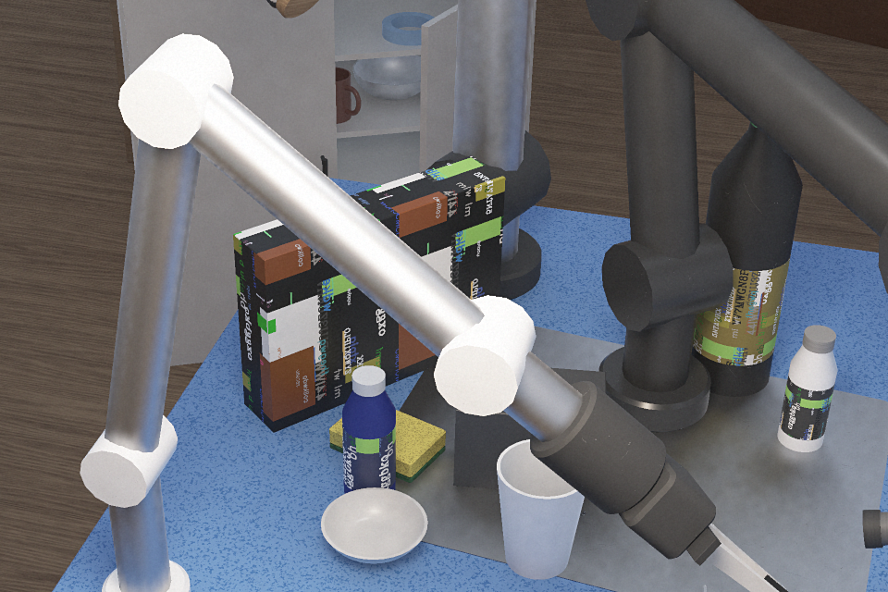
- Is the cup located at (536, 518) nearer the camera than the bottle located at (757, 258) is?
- yes
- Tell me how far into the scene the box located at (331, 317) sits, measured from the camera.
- 1.45 metres
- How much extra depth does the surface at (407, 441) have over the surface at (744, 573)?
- 0.40 metres
